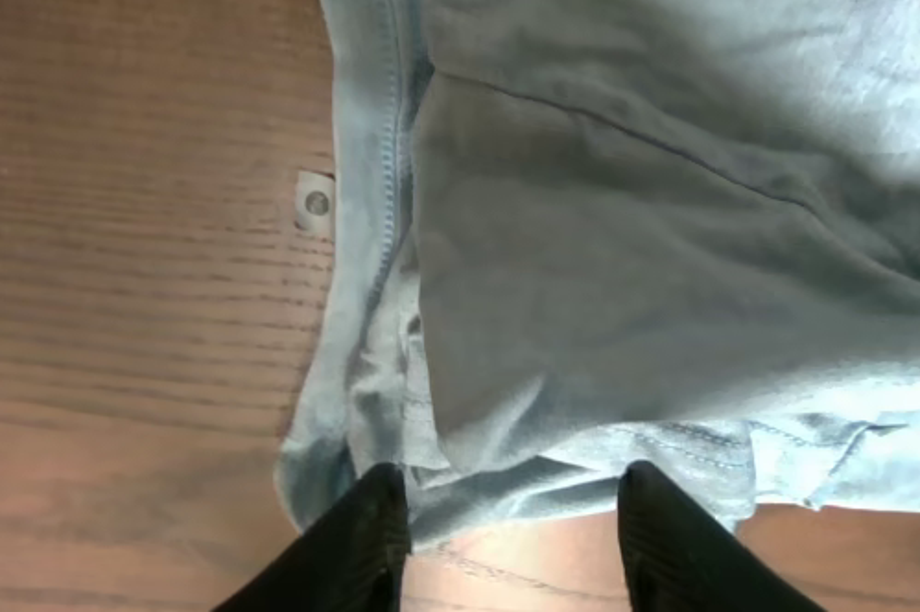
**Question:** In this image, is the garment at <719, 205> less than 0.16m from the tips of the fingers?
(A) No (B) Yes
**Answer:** B

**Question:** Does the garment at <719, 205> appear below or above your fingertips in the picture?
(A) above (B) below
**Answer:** A

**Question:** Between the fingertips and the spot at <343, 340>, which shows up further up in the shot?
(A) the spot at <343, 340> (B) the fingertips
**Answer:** A

